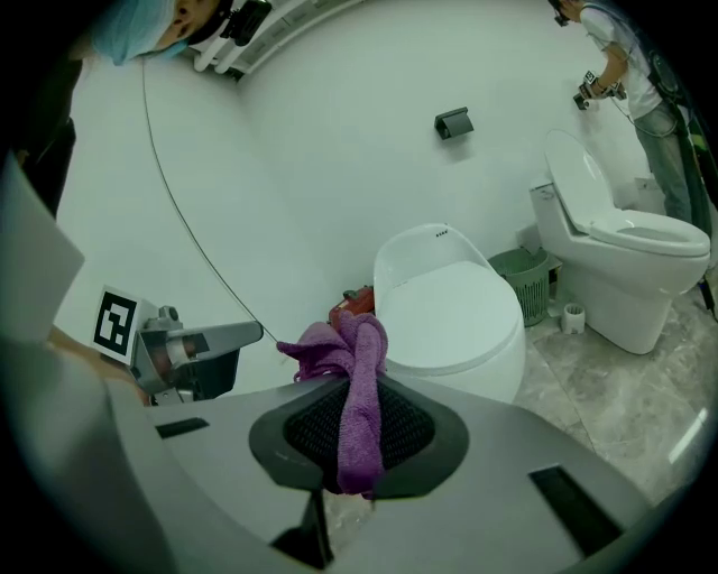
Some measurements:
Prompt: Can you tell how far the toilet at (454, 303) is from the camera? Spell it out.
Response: thirty-seven centimetres

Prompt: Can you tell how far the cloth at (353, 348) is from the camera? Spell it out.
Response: eleven centimetres

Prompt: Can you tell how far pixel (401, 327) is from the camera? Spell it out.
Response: thirty-eight centimetres

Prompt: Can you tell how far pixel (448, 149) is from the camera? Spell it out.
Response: seventy-one centimetres

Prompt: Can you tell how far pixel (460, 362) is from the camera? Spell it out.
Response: twenty-three centimetres

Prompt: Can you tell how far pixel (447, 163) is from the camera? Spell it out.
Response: seventy-four centimetres

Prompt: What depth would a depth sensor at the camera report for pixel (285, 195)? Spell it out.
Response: one hundred five centimetres

